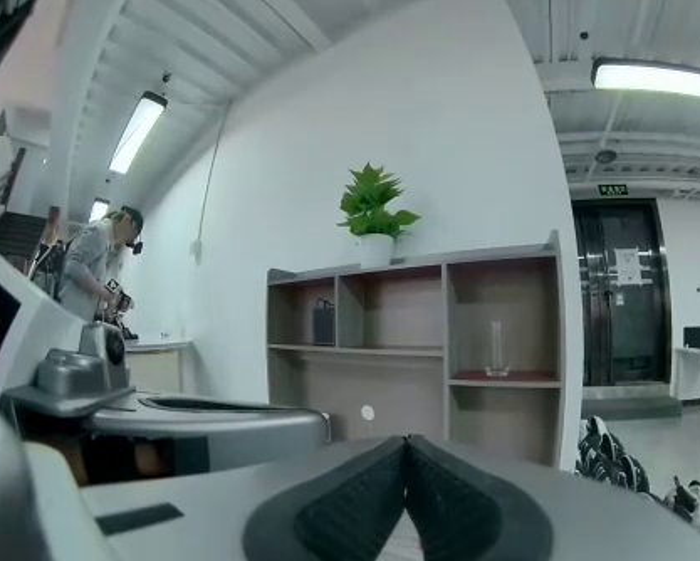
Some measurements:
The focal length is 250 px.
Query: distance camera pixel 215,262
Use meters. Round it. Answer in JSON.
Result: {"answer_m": 1.45}
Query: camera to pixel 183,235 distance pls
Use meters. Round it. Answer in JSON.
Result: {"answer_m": 1.87}
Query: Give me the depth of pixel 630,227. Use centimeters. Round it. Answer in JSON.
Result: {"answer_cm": 193}
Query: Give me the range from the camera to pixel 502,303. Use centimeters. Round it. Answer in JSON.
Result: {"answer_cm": 56}
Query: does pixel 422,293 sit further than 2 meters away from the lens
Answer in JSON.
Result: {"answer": false}
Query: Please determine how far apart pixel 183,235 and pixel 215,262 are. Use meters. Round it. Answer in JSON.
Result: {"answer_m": 0.69}
